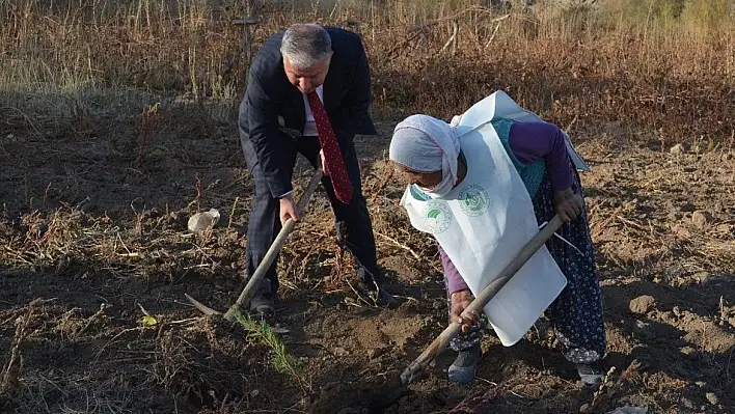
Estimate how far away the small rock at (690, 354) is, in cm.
360.0
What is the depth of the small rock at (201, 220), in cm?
500.4
